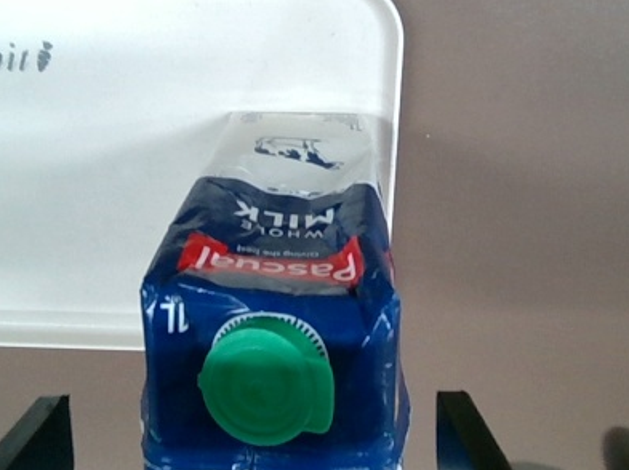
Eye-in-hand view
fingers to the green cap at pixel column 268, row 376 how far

around 1.3 cm

